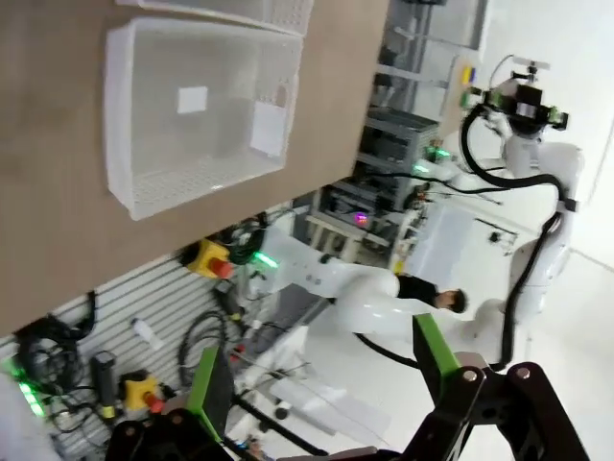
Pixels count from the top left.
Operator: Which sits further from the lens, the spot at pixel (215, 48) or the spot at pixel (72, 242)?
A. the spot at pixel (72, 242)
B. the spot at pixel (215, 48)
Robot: B.
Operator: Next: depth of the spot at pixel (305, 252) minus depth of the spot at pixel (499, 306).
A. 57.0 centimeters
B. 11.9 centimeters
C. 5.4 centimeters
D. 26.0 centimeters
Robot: D.
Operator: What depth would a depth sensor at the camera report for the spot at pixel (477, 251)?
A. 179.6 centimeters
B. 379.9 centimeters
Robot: B.
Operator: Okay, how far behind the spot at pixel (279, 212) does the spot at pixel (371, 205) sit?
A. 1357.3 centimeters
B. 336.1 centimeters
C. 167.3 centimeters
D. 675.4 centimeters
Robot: C.
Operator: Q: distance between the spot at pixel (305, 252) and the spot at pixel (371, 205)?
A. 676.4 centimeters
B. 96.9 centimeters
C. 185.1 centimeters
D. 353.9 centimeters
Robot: C.
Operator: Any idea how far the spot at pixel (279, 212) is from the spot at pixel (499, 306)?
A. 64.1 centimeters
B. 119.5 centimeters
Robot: A.
